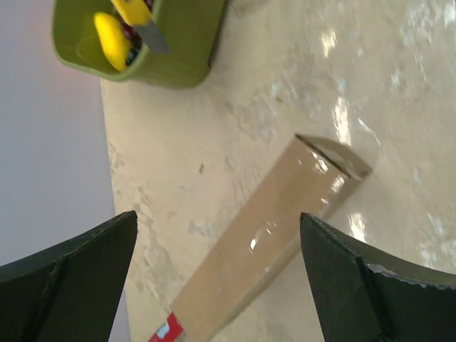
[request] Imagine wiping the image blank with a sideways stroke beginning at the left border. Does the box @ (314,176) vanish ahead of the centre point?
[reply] no
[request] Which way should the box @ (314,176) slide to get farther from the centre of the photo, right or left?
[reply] right
